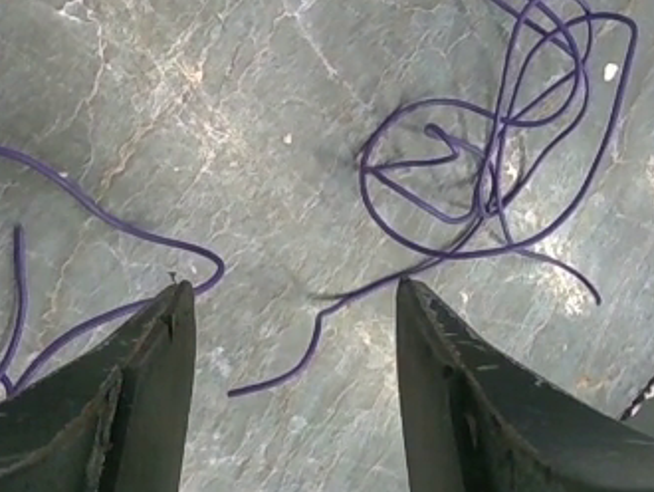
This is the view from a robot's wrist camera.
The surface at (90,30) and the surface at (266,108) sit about 5.2 cm from each other.
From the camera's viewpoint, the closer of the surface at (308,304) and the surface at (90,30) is the surface at (90,30).
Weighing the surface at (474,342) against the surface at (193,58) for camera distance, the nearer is the surface at (474,342).
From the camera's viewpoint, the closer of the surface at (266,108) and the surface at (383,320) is the surface at (266,108).
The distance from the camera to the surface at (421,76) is 23.6 cm.
